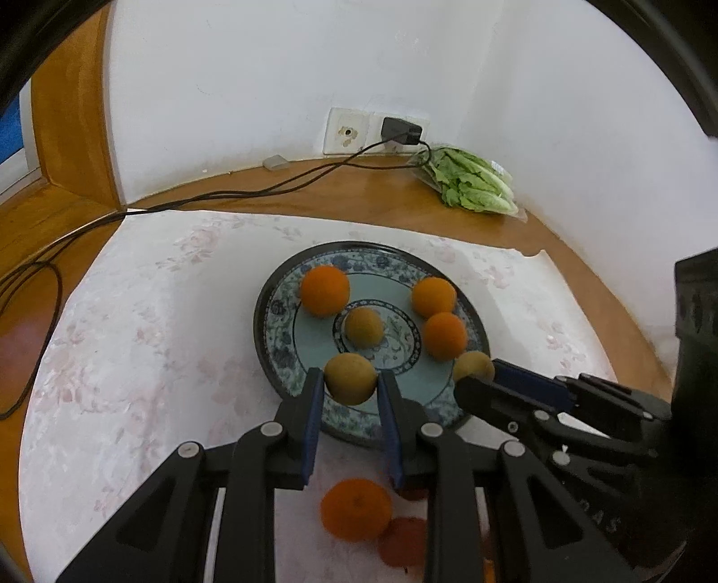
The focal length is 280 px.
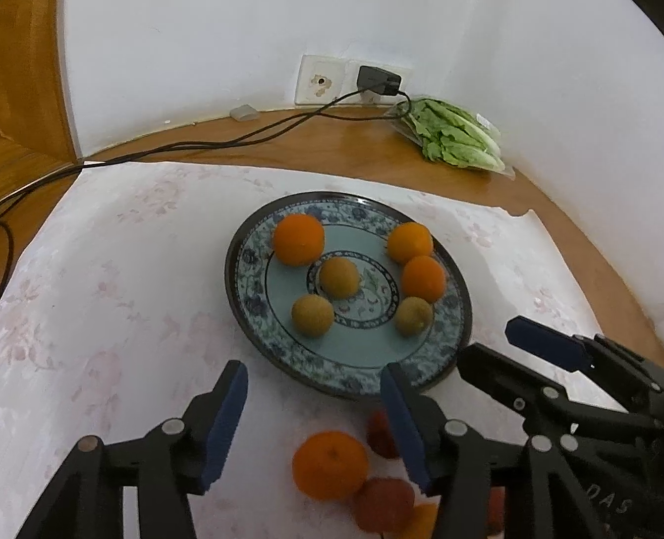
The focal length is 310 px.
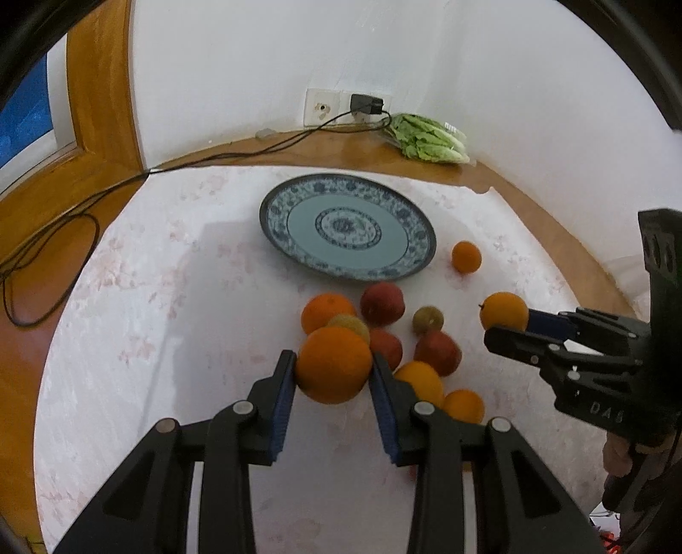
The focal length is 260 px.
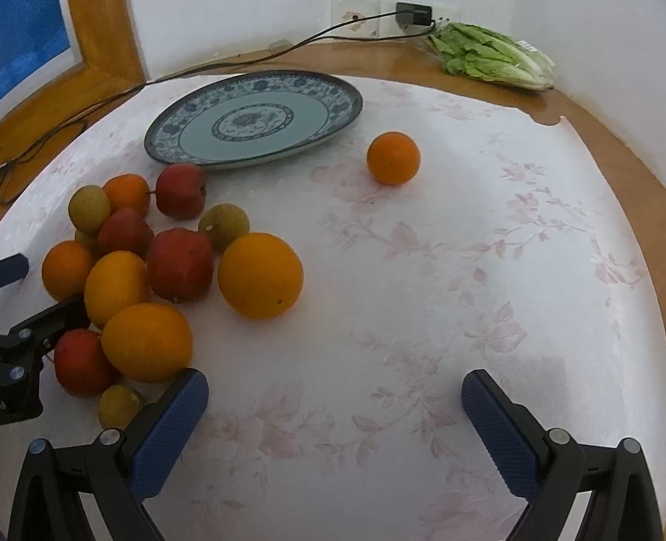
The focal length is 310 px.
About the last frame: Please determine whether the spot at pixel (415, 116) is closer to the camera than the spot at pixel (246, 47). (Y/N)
Y
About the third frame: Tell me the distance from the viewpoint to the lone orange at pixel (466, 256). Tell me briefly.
Its depth is about 23.5 cm.
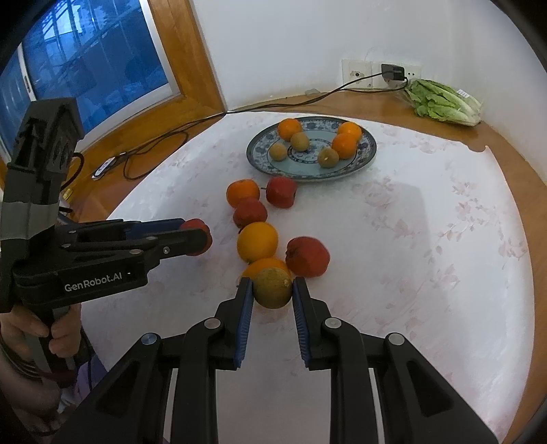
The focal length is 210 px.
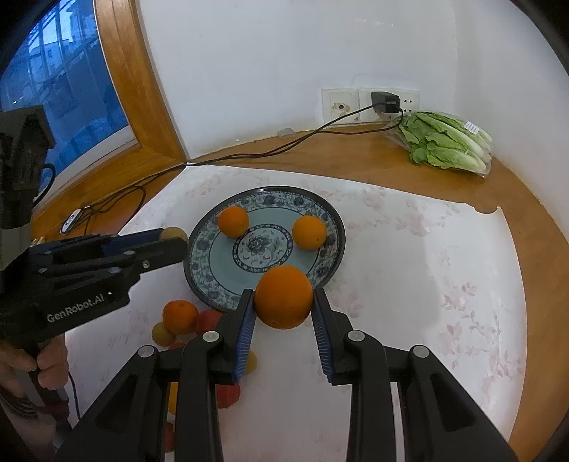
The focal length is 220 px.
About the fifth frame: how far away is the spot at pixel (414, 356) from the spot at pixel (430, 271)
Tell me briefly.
12.3 cm or so.
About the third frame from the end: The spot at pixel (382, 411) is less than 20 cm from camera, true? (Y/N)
Y
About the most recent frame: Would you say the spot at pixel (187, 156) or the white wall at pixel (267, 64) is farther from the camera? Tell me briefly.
My answer is the spot at pixel (187, 156).
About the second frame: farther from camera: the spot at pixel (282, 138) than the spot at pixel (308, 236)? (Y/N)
Y
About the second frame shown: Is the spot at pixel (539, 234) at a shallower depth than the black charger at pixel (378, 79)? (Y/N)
Y
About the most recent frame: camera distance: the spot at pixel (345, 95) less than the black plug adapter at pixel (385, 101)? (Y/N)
N
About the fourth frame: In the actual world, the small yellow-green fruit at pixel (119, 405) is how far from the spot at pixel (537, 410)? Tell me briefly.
About 16.7 cm.
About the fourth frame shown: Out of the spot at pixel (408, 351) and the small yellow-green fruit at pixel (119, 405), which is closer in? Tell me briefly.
The small yellow-green fruit at pixel (119, 405) is closer to the camera.
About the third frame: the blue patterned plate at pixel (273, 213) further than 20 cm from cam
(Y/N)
Y
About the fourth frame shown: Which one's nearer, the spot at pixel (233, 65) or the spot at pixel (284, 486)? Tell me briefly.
The spot at pixel (284, 486), it seems.
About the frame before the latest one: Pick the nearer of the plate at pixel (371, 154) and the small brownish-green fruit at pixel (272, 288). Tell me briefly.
The small brownish-green fruit.
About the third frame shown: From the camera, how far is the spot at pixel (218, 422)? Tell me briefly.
6.8 cm.
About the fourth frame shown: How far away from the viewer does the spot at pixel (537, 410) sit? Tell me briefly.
Roughly 9.9 cm from the viewpoint.
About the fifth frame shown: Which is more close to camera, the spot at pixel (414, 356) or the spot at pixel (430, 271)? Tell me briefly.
The spot at pixel (414, 356) is the nearer one.
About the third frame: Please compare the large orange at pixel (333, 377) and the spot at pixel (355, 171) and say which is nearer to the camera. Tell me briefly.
The large orange at pixel (333, 377) is closer.
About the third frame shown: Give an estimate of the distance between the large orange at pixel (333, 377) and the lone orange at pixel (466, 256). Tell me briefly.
The distance is about 20.2 cm.
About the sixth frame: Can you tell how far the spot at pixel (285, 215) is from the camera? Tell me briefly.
Around 26.6 cm.
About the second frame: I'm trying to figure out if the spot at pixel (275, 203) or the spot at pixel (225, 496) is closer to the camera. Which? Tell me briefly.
The spot at pixel (225, 496).
